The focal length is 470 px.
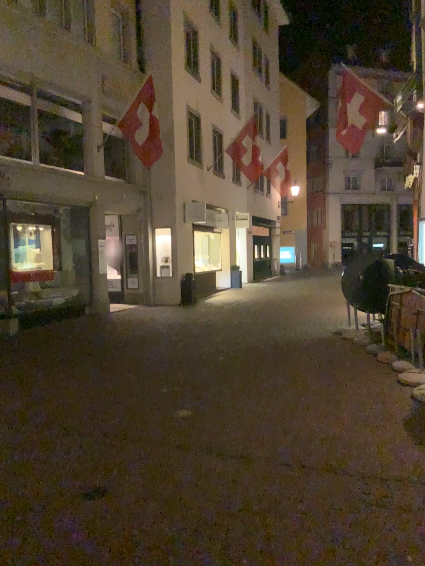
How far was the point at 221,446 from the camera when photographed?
11.7 ft

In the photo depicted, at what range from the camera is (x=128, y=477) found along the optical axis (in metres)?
3.21

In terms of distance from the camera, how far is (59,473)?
3371 mm

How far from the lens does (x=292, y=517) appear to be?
2.58m

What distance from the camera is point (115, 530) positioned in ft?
8.62

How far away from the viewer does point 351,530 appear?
241 cm

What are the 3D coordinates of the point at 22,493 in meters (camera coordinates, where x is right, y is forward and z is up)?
(-1.26, 3.14, -1.44)

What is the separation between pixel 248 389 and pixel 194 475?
1.78 metres

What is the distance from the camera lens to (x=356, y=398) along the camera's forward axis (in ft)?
14.1

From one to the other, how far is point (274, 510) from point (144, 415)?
77.9 inches

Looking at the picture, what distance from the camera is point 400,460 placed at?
3.06 metres

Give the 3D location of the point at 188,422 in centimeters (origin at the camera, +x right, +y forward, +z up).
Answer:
(-20, 411, -127)

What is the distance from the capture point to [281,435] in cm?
364

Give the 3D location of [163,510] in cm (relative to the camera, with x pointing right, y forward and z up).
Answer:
(-28, 277, -137)
